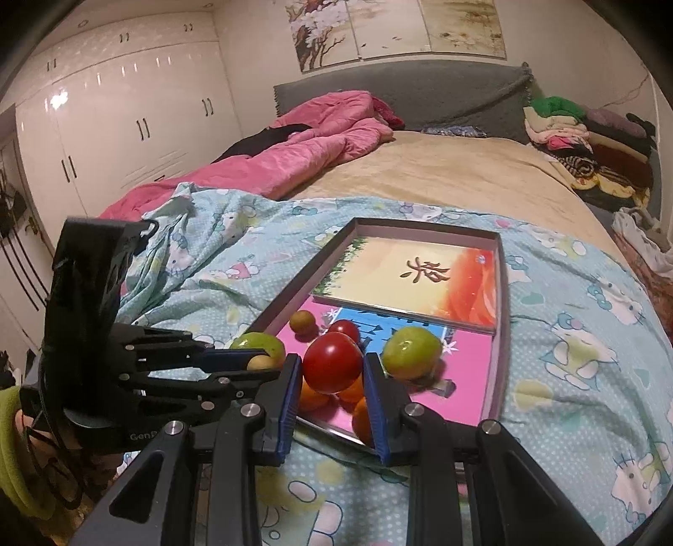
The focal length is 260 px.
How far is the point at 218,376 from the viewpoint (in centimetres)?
14.2

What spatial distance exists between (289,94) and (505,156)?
6.437 feet

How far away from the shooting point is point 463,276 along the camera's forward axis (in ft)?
0.879

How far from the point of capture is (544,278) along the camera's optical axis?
0.249 m

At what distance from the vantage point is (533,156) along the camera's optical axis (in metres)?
0.744

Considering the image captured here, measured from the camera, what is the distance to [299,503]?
5.55 inches

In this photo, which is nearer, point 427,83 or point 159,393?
point 159,393

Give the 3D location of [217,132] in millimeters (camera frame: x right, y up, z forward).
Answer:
(-1236, 1723, 2142)

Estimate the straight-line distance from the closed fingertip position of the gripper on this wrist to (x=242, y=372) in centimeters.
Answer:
6.6

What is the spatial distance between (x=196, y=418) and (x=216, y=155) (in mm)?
2874

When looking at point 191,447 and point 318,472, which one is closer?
point 191,447

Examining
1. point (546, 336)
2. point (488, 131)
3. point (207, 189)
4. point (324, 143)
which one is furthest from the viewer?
point (488, 131)

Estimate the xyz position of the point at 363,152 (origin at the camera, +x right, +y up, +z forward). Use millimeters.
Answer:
(122, 592, 956)

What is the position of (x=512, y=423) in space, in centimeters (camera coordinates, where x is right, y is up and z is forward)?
(13.7, -9.9, 14.4)

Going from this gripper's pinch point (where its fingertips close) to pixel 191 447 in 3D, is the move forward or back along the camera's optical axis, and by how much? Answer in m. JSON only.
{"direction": "back", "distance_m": 0.068}

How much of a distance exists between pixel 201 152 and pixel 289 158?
82.31 inches

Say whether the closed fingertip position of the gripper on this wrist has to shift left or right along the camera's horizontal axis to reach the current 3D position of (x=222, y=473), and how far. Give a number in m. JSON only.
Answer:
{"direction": "left", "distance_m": 0.030}

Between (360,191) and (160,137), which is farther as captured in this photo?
(160,137)

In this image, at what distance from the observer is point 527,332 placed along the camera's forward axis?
0.198 m

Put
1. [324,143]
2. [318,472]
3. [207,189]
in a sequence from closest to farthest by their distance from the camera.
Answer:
[318,472]
[207,189]
[324,143]

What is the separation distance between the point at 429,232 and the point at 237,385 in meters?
0.310

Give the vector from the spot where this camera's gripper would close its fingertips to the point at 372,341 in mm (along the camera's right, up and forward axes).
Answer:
(36, -8, 110)

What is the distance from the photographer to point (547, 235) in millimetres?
308

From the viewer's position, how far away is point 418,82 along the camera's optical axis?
4.370 ft

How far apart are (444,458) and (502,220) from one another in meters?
0.430

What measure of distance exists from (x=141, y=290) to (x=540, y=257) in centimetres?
60.5

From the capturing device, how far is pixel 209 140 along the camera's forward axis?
6.860 feet
